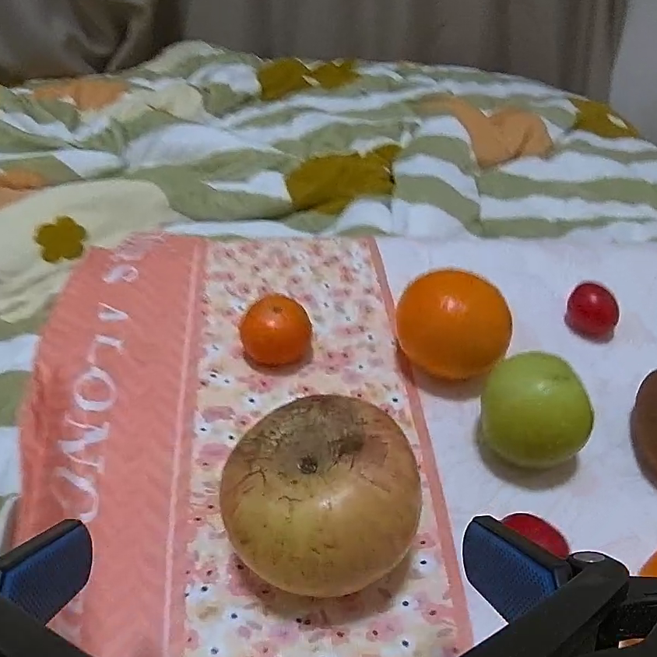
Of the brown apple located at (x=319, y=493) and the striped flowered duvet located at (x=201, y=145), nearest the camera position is the brown apple.
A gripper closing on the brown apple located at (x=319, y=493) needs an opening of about 6.7 cm.
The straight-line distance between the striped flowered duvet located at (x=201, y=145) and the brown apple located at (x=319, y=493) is 76.9 cm.
